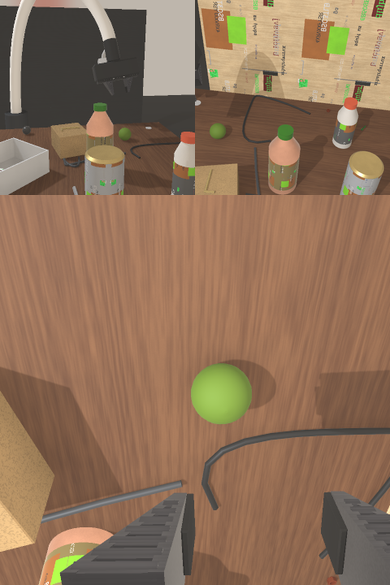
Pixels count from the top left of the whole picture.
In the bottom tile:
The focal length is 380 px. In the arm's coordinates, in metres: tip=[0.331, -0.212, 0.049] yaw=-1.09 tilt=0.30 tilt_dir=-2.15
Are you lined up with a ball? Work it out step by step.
Ball: at (221, 393)
Going straight down, the gripper lands at: (207, 331)
Gap right in the image ≈ 0.003 m
Gap up in the image ≈ -0.024 m
Image right, in the arm's axes = (cos(yaw), sin(yaw)) = (cos(-1.09), sin(-1.09)) = (0.462, -0.887)
Image up, in the arm's axes = (-sin(yaw), cos(yaw)) = (0.887, 0.462)
Move = gap right · image right + gap up · image up = 0.003 · (0.462, -0.887) + (-0.024) · (0.887, 0.462) = (-0.020, -0.014) m
Goal = tip + move = (0.331, -0.212) + (-0.020, -0.014) = (0.311, -0.226) m
Length of the move = √((-0.020)² + (-0.014)²) = 0.024 m
Lined up (within 0.02 m)? 0.024 ≥ 0.02, so no
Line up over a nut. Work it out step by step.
Nut: at (332, 580)
Going straight down, the gripper lands at: (207, 331)
Gap right in the image ≈ 0.129 m
Gap up in the image ≈ -0.318 m
Image right, in the arm's axes = (cos(yaw), sin(yaw)) = (cos(-1.09), sin(-1.09)) = (0.462, -0.887)
Image up, in the arm's axes = (-sin(yaw), cos(yaw)) = (0.887, 0.462)
Move = gap right · image right + gap up · image up = 0.129 · (0.462, -0.887) + (-0.318) · (0.887, 0.462) = (-0.222, -0.261) m
Goal = tip + move = (0.331, -0.212) + (-0.222, -0.261) = (0.109, -0.473) m
Length of the move = √((-0.222)² + (-0.261)²) = 0.343 m
Lined up before moving (within 0.02 m)? 0.343 ≥ 0.02, so no
